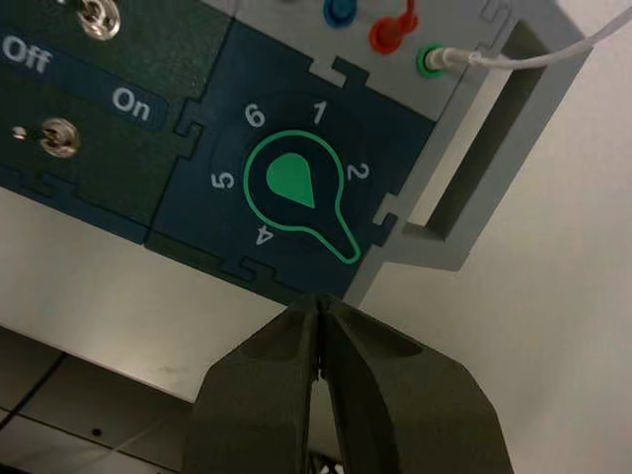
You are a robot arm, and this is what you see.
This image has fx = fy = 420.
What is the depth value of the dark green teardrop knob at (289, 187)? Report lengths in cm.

It's about 17.5 cm away.

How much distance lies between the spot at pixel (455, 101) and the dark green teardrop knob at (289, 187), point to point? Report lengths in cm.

It comes to 8.7 cm.

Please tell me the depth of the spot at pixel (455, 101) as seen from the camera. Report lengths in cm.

Its depth is about 19.3 cm.

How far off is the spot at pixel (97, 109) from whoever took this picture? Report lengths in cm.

The depth is 17.8 cm.

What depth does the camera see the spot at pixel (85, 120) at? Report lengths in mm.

Depth: 179 mm.

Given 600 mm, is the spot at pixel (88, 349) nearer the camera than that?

yes

